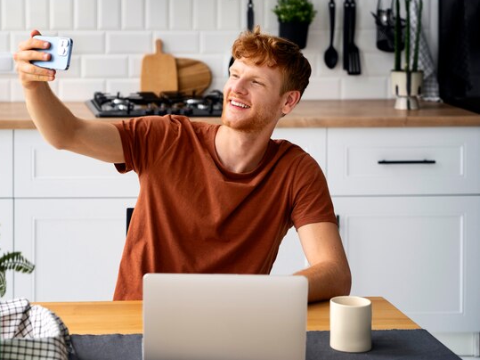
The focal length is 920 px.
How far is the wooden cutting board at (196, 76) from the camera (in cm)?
387.7
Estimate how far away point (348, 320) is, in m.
1.532
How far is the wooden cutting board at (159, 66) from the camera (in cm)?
383.4
